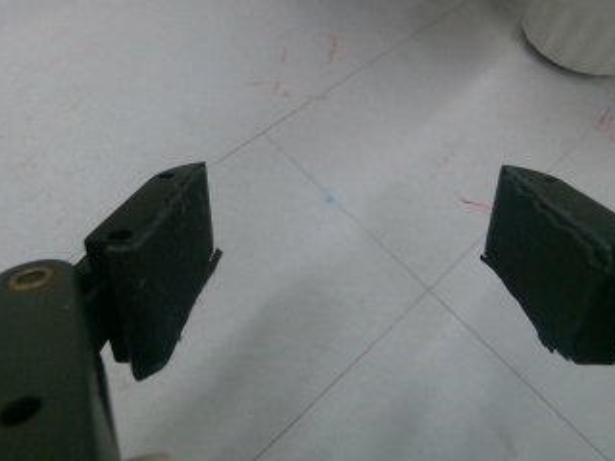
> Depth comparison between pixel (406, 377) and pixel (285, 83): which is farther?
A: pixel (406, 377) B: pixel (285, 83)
B
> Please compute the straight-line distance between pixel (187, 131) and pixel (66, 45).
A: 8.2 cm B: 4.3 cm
A
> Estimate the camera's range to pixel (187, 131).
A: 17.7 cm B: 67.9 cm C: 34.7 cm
A
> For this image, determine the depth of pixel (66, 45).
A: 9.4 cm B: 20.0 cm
B
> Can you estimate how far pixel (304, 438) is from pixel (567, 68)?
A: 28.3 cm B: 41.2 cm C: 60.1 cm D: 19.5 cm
D
